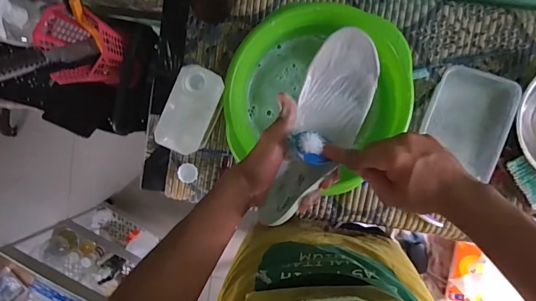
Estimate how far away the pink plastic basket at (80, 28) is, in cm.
57.8
